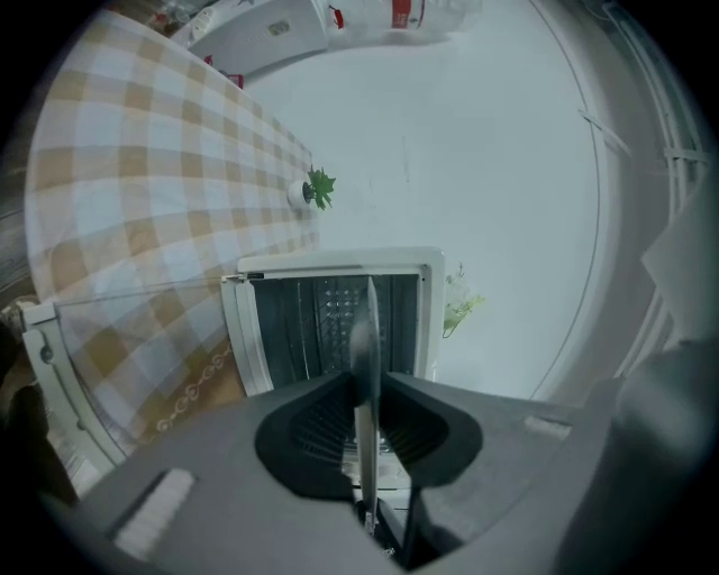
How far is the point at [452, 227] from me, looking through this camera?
50.1 cm

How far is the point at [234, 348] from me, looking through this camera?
17.6 cm

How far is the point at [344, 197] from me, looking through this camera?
50.0 cm

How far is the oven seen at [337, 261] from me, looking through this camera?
17.6 cm

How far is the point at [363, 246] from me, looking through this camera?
54.7 cm

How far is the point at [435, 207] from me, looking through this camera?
48.6 cm

